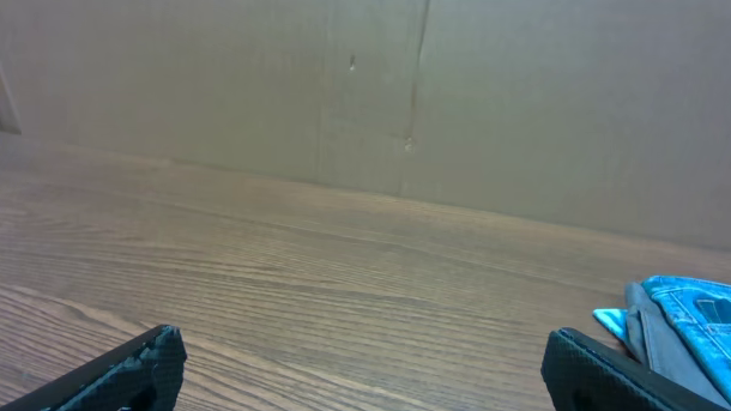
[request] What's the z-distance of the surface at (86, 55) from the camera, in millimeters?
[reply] 697 millimeters
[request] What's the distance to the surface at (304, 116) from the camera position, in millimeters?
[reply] 642 millimeters
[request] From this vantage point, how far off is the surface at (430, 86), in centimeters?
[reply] 57.7 centimeters
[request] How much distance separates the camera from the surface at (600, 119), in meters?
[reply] 0.538 meters
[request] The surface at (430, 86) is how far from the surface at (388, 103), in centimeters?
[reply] 6.8 centimeters
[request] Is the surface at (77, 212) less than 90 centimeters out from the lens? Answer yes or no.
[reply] yes
